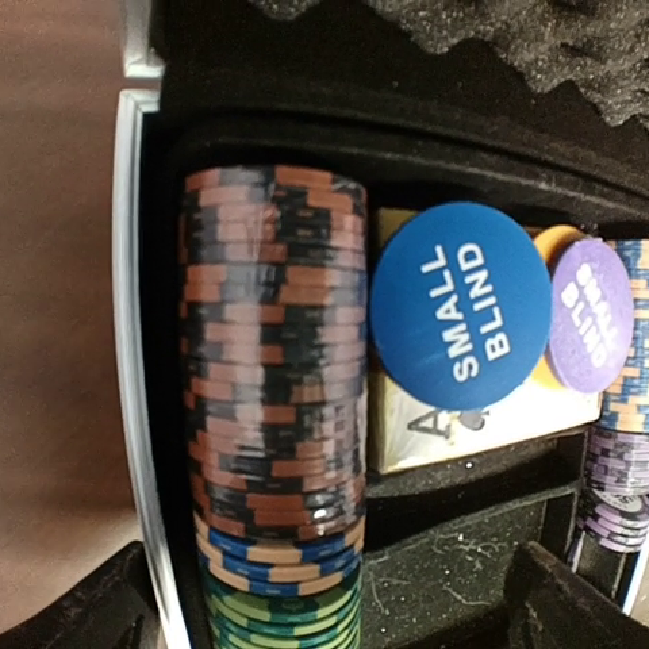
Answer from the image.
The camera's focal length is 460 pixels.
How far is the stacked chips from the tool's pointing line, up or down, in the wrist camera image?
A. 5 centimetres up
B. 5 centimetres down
A. 5 centimetres up

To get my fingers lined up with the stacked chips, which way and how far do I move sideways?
1 centimetre to the left.

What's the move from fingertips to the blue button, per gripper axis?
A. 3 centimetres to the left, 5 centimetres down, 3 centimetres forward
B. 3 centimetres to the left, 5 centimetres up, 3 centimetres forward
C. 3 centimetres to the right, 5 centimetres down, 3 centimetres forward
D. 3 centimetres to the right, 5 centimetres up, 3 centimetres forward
D. 3 centimetres to the right, 5 centimetres up, 3 centimetres forward

